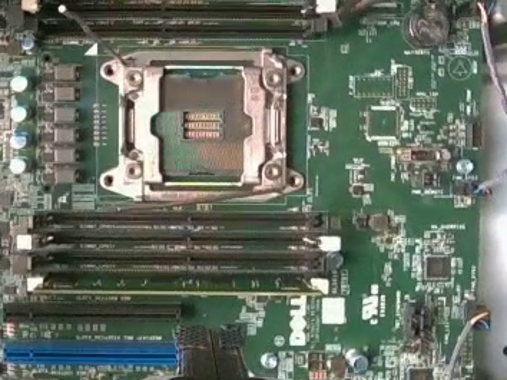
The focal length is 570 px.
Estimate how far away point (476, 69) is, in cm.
28.7
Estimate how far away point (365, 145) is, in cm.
28.8
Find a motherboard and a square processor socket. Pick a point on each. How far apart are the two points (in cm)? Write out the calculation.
Motherboard: pixel (166, 149), depth ≈ 28.6 cm
Square processor socket: pixel (201, 118), depth ≈ 28.6 cm
Difference across the image ≈ 2.4 cm
Depth difference = 28.6 − 28.6 = 0.0 cm
Total distance = √(difference across the image² + depth difference²) = √(2.4² + 0.0²) = 2.4 cm
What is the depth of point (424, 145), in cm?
28.7
